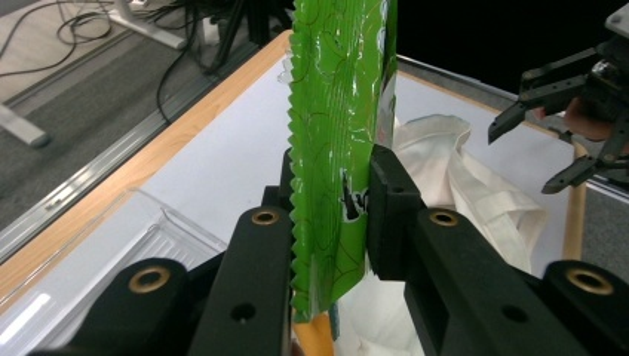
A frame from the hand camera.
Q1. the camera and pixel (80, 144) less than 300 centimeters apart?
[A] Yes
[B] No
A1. A

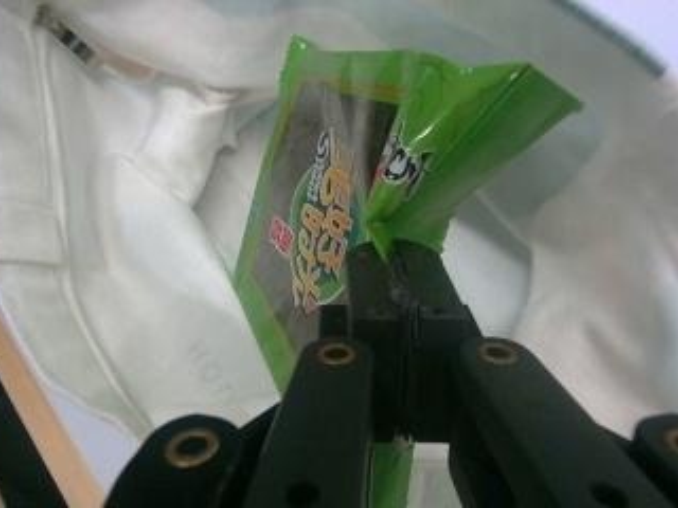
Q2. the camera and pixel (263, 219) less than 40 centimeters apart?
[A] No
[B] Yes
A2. B

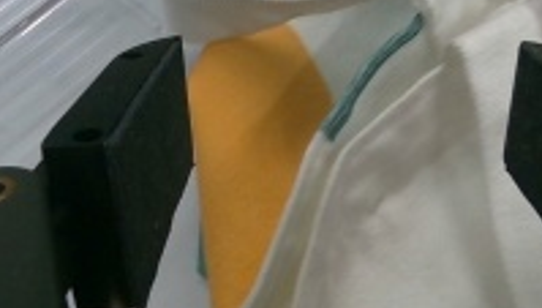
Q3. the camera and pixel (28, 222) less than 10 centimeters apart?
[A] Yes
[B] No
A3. A

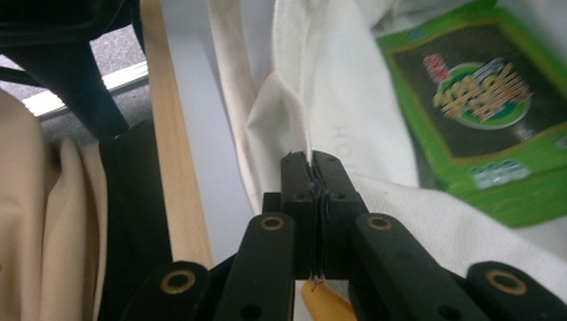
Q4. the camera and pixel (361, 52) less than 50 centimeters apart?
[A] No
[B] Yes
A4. B

